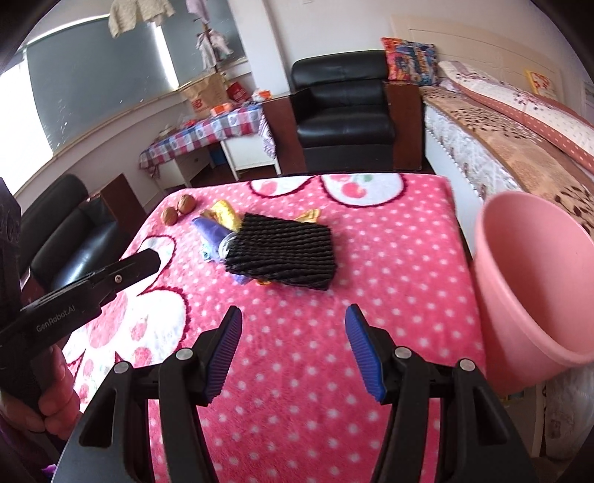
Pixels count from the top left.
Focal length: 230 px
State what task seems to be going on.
Picking up or sorting items on a table

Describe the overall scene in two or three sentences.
A gripper is held over a table covered with a pink polka-dot cloth, on which sit a black ribbed item, some colorful crumpled items and two small brown round objects. Around the table are black armchairs, a bed with patterned bedding and a pink bucket. A side table with a checkered cloth stands near the window in the background.

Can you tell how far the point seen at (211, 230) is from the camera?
around 23.4 cm

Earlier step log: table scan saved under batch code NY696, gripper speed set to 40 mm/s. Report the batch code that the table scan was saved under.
The table scan was saved under batch code NY696.

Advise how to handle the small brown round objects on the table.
Grip them gently so they don't roll away.

